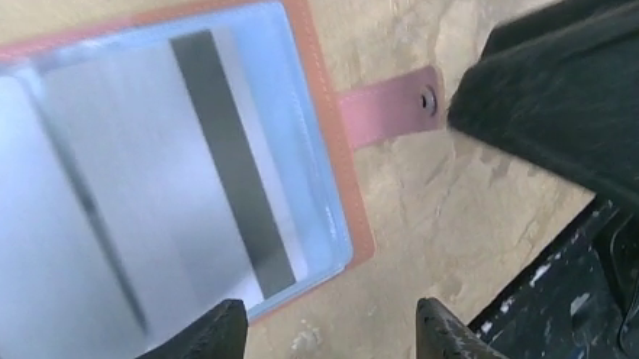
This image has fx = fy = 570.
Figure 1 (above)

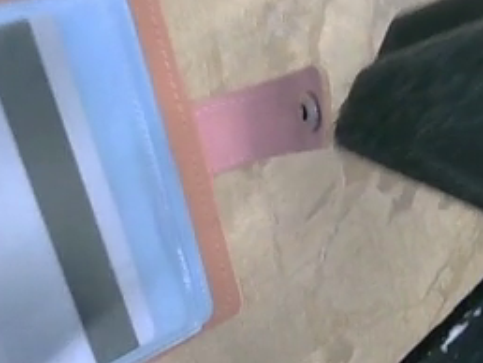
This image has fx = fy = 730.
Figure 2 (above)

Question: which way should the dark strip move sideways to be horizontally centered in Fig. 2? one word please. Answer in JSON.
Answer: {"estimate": "right"}

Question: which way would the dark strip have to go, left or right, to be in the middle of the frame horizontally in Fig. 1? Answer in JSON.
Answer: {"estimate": "right"}

